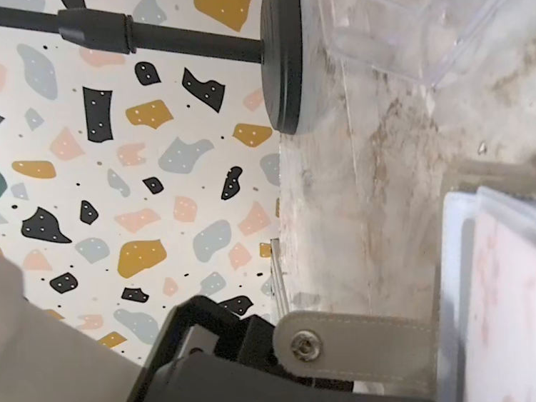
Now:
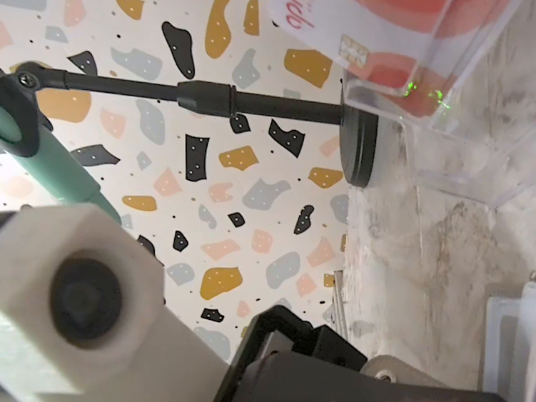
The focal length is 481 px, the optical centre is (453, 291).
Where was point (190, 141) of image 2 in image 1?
[89, 94]
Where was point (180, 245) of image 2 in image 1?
[88, 217]
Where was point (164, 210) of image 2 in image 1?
[65, 177]
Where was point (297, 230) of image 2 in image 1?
[225, 196]
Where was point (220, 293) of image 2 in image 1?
[142, 270]
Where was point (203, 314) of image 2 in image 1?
[124, 294]
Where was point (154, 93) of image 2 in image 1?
[29, 23]
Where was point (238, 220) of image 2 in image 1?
[154, 186]
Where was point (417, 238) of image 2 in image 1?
[350, 165]
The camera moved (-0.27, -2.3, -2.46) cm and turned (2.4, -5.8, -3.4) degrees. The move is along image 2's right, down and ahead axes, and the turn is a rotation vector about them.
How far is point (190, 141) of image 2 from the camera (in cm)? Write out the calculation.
Match in image 1: (89, 94)
Lens distortion: small, but non-square pixels can throw off triangulation
Depth ≈ 54.4 cm
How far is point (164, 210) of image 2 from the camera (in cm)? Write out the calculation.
Match in image 1: (65, 177)
Lens distortion: small, but non-square pixels can throw off triangulation
Depth ≈ 57.7 cm
